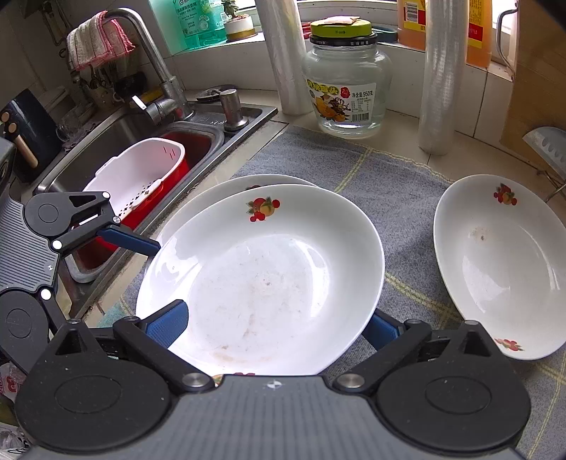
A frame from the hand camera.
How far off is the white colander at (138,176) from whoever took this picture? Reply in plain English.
Close to 45.1 cm.
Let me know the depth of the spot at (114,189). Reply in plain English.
That's 42.7 cm.
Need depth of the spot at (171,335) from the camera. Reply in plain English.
About 10.8 cm.
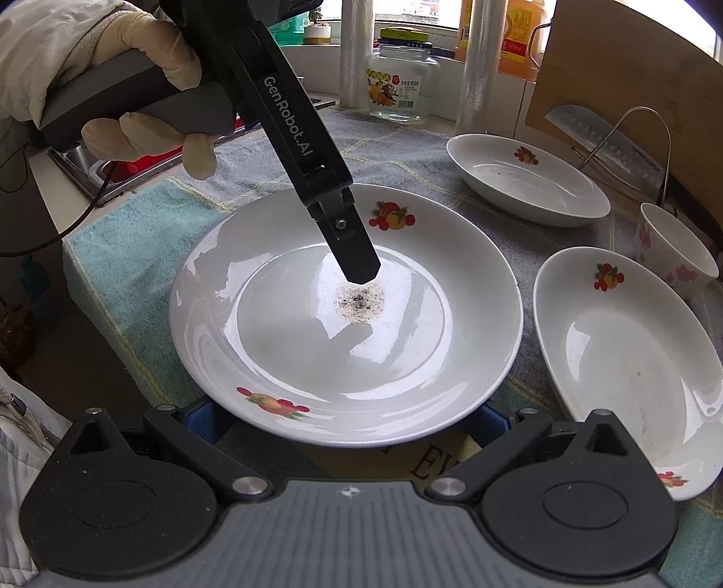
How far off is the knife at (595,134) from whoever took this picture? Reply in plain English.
Close to 28.4 cm.
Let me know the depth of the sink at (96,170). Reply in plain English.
That's 39.7 cm.
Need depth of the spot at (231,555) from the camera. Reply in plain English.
About 3.8 cm.
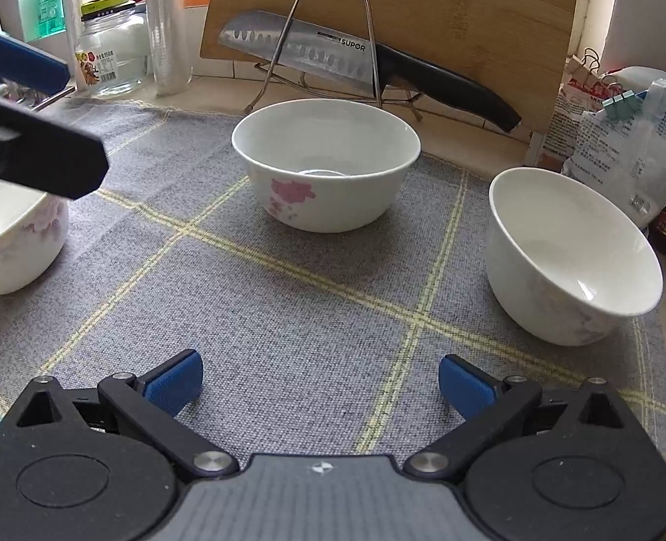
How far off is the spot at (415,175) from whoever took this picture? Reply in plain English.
Close to 26.9 cm.
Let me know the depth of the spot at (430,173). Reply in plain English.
That's 27.2 cm.
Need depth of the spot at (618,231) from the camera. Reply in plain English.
About 16.9 cm.
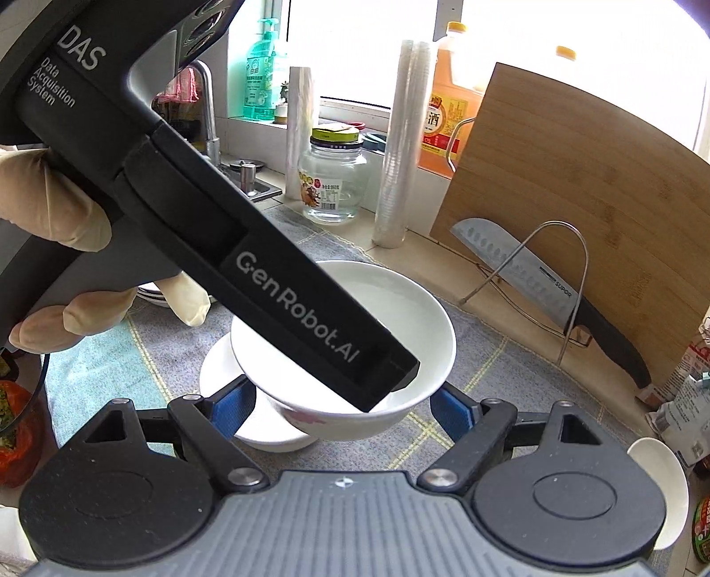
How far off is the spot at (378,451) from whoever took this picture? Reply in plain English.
Close to 23.7 cm.
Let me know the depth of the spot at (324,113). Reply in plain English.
That's 67.0 cm.
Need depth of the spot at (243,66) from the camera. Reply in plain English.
About 66.5 cm.
